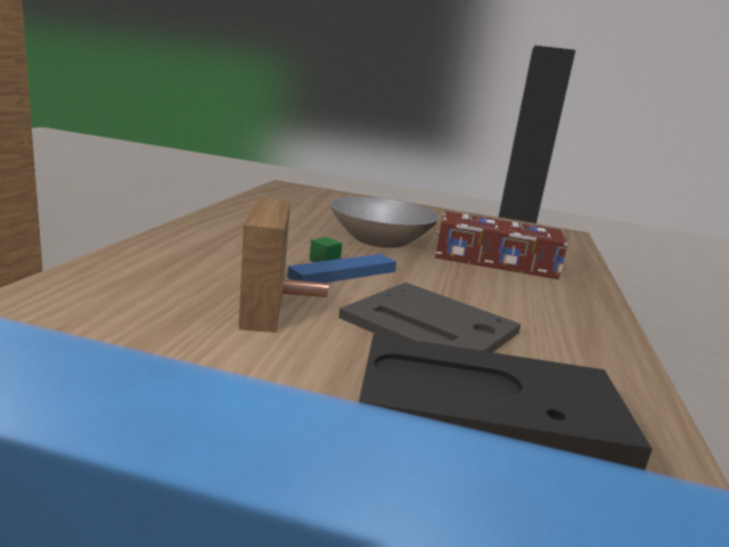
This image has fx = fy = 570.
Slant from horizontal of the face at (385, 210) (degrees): 51
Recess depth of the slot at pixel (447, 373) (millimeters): 5
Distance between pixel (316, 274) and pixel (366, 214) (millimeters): 292
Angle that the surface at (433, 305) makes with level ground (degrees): 0
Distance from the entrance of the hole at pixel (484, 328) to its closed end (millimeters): 7
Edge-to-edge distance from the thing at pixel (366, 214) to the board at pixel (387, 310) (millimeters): 135
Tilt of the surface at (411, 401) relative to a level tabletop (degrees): 0
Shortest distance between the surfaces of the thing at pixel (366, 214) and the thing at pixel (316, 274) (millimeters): 47
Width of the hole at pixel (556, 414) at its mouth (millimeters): 14
